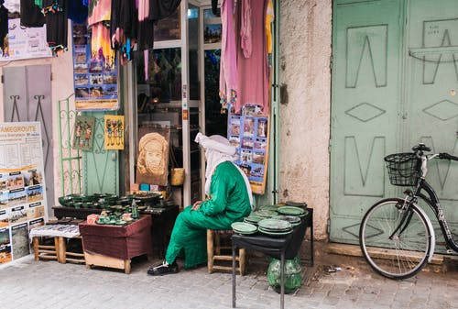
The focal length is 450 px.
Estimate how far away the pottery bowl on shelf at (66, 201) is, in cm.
666.8
